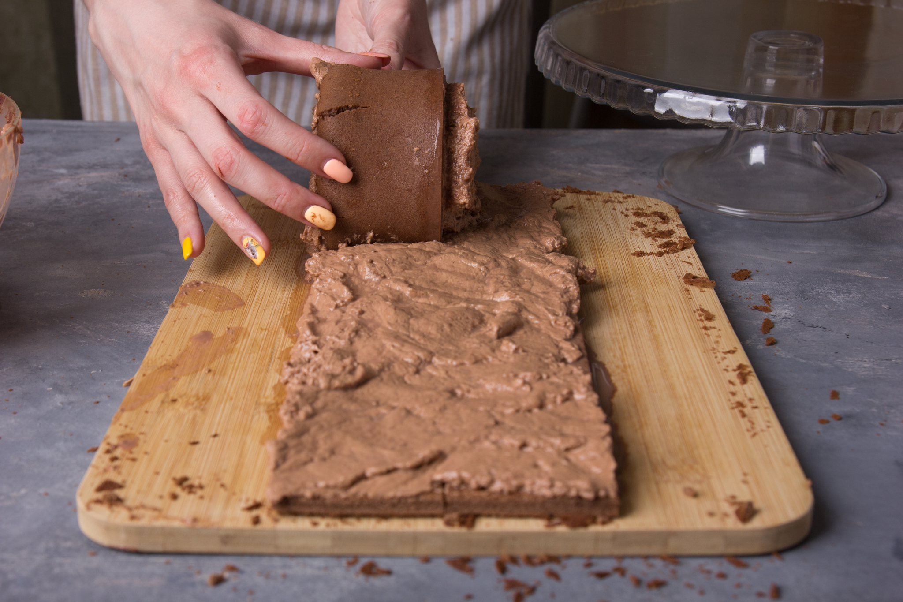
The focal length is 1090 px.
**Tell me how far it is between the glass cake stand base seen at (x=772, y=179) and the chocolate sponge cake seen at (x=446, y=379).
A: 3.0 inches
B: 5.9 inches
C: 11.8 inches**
C: 11.8 inches

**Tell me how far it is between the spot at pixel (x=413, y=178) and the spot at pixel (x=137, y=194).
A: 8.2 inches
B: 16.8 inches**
A: 8.2 inches

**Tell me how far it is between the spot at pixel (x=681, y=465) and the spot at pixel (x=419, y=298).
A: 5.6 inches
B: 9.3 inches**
A: 5.6 inches

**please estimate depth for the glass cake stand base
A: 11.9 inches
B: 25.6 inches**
B: 25.6 inches

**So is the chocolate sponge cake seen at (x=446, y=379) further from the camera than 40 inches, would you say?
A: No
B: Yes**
A: No

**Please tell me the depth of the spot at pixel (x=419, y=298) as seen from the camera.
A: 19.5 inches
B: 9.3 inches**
A: 19.5 inches

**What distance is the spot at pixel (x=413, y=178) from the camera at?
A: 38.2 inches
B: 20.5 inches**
B: 20.5 inches

